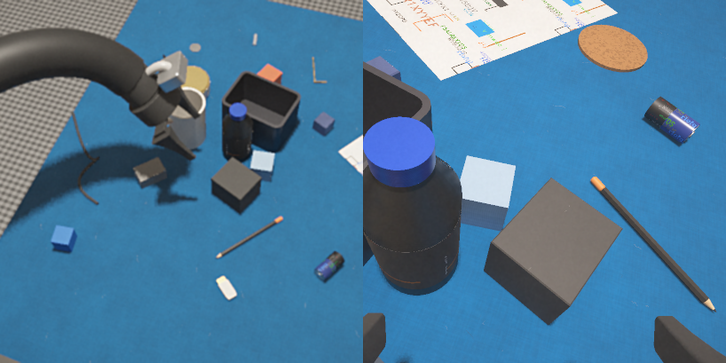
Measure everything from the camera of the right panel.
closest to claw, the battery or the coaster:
The battery.
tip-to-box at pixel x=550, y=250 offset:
2.1 cm right, 0.4 cm up, 9.6 cm forward.
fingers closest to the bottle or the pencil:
The bottle.
